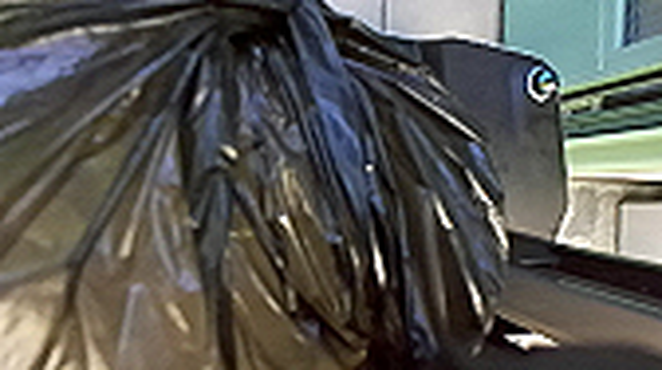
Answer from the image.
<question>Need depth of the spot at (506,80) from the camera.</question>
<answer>Around 0.552m</answer>
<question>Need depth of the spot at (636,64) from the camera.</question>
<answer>Around 0.639m</answer>
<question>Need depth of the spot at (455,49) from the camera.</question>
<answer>Around 0.526m</answer>
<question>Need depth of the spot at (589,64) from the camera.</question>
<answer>Around 0.701m</answer>
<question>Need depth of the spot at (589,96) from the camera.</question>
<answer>Around 0.705m</answer>
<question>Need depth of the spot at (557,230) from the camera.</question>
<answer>Around 0.563m</answer>
